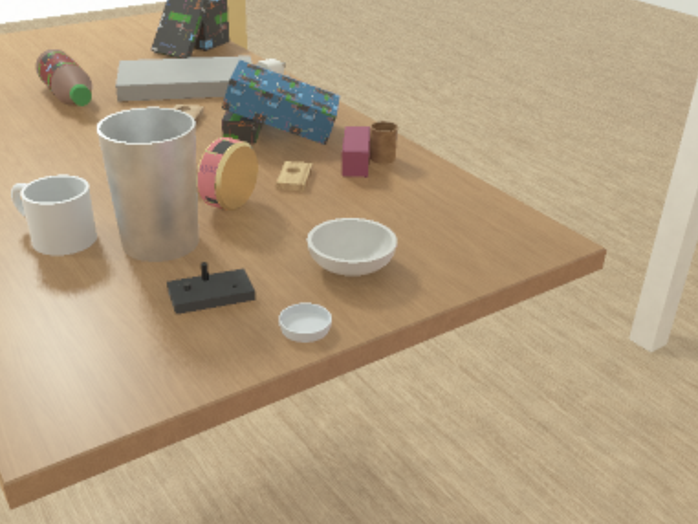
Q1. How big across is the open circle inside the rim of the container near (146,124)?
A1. About 9.6 centimetres

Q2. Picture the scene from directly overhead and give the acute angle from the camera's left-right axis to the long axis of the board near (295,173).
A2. About 83 deg

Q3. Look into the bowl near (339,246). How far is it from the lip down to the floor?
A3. About 2.9 centimetres

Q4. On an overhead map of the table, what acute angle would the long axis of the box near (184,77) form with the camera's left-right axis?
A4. About 10 deg

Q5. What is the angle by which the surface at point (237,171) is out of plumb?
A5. About 0 deg

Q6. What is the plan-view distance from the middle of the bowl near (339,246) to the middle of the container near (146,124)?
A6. About 22.3 centimetres

